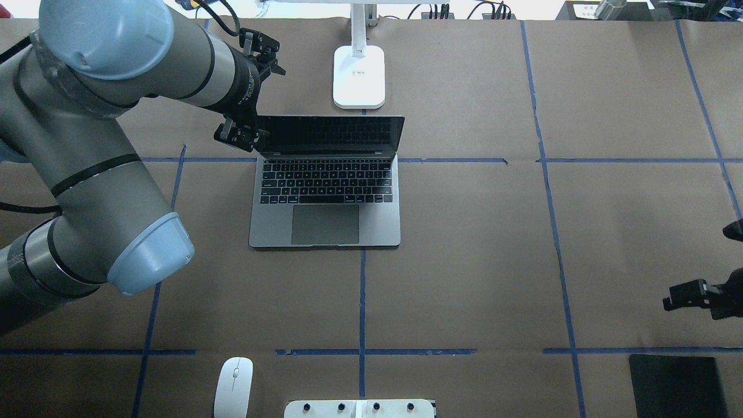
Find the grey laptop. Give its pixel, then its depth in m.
(320, 180), 0.867 m
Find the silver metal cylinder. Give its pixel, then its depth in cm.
(607, 10), 107.7 cm
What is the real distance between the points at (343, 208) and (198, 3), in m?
0.81
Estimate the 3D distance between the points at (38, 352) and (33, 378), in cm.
4.5
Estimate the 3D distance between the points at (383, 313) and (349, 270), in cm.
10.8
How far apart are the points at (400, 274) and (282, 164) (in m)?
0.35
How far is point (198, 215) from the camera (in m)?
0.85
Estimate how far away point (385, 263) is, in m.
0.82
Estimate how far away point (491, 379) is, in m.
0.74
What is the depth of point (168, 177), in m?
0.88
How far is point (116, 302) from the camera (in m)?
0.79
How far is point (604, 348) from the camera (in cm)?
76.3
